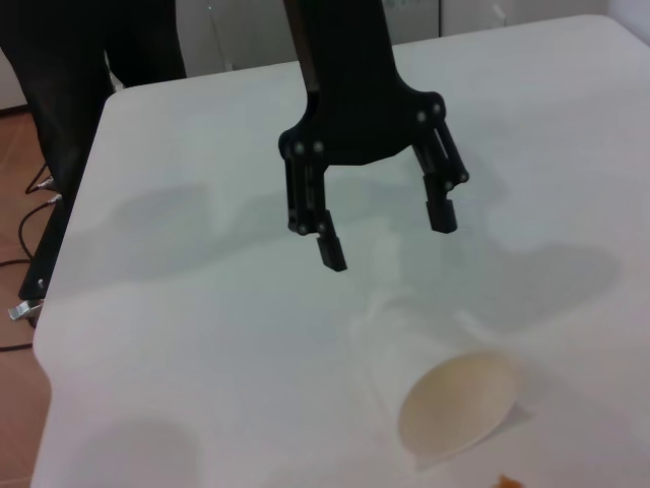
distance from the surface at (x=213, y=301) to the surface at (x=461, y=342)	18.2 cm
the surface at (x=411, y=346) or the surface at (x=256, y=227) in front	the surface at (x=411, y=346)
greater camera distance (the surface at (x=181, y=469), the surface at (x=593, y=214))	the surface at (x=593, y=214)
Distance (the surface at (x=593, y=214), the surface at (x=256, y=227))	27.5 cm
